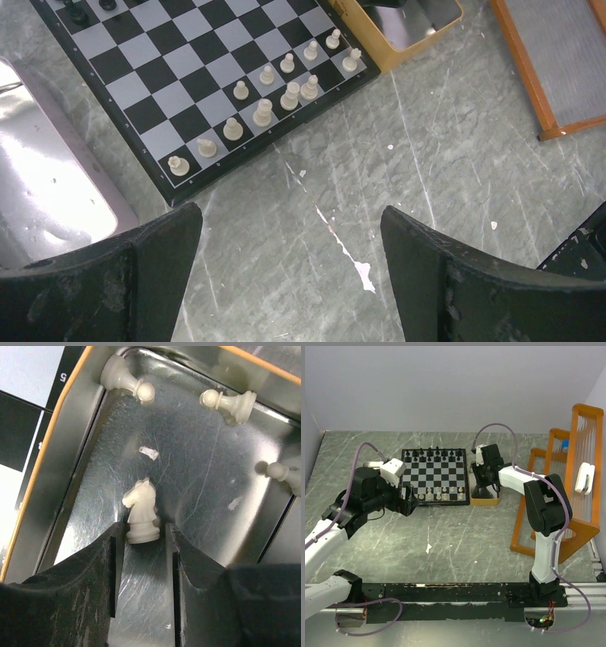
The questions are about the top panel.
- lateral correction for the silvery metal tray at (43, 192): Left.
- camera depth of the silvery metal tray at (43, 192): 0.295 m.
